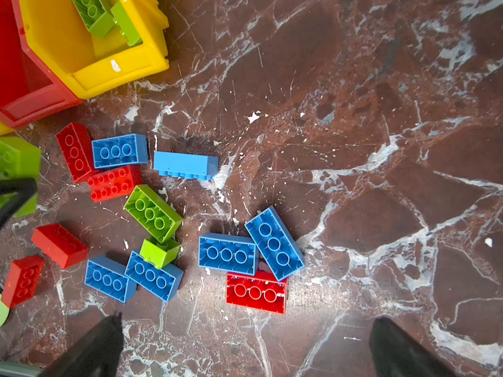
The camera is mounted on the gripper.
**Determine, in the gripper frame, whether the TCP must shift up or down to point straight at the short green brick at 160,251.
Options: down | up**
down

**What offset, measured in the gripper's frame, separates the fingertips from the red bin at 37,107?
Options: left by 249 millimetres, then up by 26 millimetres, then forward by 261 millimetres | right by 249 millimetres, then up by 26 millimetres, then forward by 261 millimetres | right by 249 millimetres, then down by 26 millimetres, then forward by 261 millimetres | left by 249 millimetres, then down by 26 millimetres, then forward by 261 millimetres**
left by 249 millimetres, then up by 26 millimetres, then forward by 261 millimetres

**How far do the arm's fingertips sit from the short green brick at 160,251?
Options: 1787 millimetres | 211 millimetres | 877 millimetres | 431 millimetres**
211 millimetres

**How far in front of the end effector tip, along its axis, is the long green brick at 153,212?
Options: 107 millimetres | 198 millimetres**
198 millimetres

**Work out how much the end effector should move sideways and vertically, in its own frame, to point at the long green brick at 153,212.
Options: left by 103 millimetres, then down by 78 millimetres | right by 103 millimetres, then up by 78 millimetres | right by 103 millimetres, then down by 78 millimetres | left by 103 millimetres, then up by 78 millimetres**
left by 103 millimetres, then down by 78 millimetres

